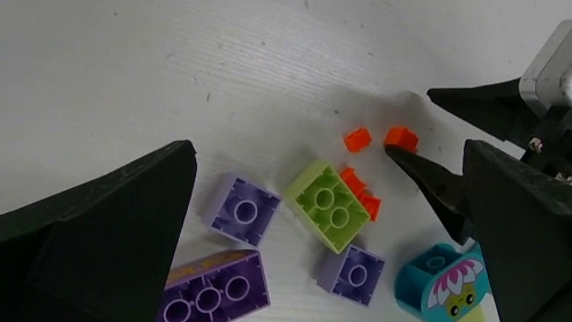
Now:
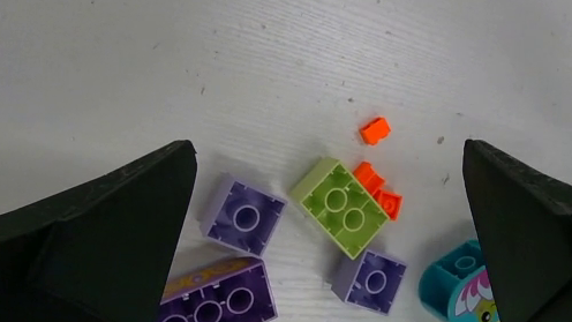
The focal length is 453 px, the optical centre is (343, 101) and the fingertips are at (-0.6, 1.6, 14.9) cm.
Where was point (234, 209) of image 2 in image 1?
[235, 203]
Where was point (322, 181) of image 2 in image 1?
[312, 182]
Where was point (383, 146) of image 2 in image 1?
[364, 153]
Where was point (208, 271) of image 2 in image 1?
[208, 262]
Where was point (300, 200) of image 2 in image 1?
[293, 197]
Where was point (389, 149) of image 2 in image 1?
[370, 157]
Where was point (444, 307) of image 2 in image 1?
[417, 301]
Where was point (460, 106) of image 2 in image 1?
[431, 122]
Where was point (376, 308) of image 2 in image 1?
[357, 300]
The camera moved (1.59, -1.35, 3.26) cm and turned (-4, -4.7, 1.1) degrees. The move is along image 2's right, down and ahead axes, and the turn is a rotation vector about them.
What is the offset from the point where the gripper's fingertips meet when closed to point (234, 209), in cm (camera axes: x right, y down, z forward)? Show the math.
Match in image 1: (235, 203)
Lens distortion: small
Without the rotation = (235, 203) rotated by (4, 4.7, -1.1) degrees = (276, 171)
Disparity in x = 276 - 234 = 42 px
Pixels from centre = 276 - 343 = -67 px
Depth = (focal length · move right - pixels from centre · move ahead) / disparity = (453 · 1.59 - (-67) · 3.26) / 42 = (720.27 - (-218.42)) / 42 = 938.69 / 42 = 22.3 cm
Right of the camera = (x - centre x) · depth / focal length = (234 - 343) · 22.3 / 453 = -5.4 cm
Down from the camera = (y - centre y) · depth / focal length = (209 - 101) · 22.3 / 453 = 5.3 cm
From the fingertips = (right, down, depth) - fingertips = (-5.4, 5.3, 22.3) - (-0.6, 1.6, 14.9) = (-4.8, 3.7, 7.4) cm
Between the fingers? no
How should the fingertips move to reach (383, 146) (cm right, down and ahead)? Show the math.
Match in image 1: (364, 153)
Lens distortion: small
Without the rotation = (364, 153) rotated by (4, 4.7, -1.1) degrees = (402, 121)
Disparity in y = 121 - 146 = -25 px
Pixels from centre = 121 - 101 = 20 px
Depth = (focal length · move down - pixels from centre · move ahead) / disparity = (453 · (-1.35) - 20 · 3.26) / (-25) = (-611.55 - 65.2) / (-25) = -676.75 / (-25) = 27.1 cm
Right of the camera = (x - centre x) · depth / focal length = (383 - 343) · 27.1 / 453 = 2.4 cm
Down from the camera = (y - centre y) · depth / focal length = (146 - 101) · 27.1 / 453 = 2.7 cm
From the fingertips = (right, down, depth) - fingertips = (2.4, 2.7, 27.1) - (-0.6, 1.6, 14.9) = (3.0, 1.1, 12.2) cm
Between the fingers? no
